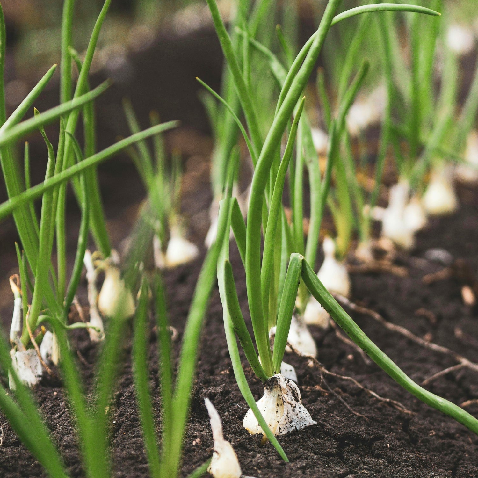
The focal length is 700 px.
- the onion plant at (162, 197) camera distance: 49 centimeters
